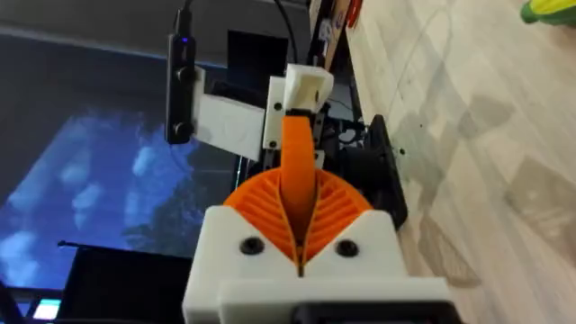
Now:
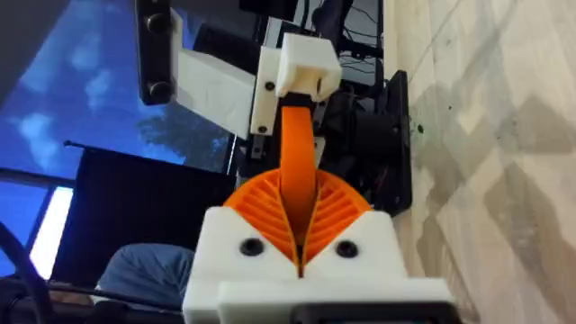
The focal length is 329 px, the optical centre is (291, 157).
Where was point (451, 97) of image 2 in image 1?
[420, 118]
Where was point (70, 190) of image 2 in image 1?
[56, 301]
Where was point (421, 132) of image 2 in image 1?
[403, 154]
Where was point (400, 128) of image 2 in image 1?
[385, 156]
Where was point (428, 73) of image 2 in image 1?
[400, 108]
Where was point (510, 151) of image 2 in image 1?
[471, 136]
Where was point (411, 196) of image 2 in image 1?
[406, 208]
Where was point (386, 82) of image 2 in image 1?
[367, 127]
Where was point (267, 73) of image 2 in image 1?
[276, 95]
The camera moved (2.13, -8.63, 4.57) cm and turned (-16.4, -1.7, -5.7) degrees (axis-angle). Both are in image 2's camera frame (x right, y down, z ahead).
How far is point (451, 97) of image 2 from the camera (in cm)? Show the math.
Same point in image 1: (420, 118)
Lens distortion: small
With the camera's turn undone = (420, 118) rotated by (16.4, 1.7, 5.7) degrees = (450, 31)
Disparity in y = 31 - 97 = -66 px
Pixels from centre = 31 - 157 = -126 px
Depth = (focal length * move down - pixels from centre * move ahead) / disparity = (329 * (-8.63) - (-126) * 4.57) / (-66) = (-2839.27 - (-575.82)) / (-66) = -2263.45 / (-66) = 34.3 cm
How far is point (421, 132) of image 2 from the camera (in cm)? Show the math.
Same point in image 1: (403, 154)
Lens distortion: small
With the camera's turn undone = (403, 154) rotated by (16.4, 1.7, 5.7) degrees = (423, 69)
Disparity in y = 69 - 132 = -63 px
Pixels from centre = 69 - 157 = -88 px
Depth = (focal length * move down - pixels from centre * move ahead) / disparity = (329 * (-8.63) - (-88) * 4.57) / (-63) = (-2839.27 - (-402.16)) / (-63) = -2437.11 / (-63) = 38.7 cm
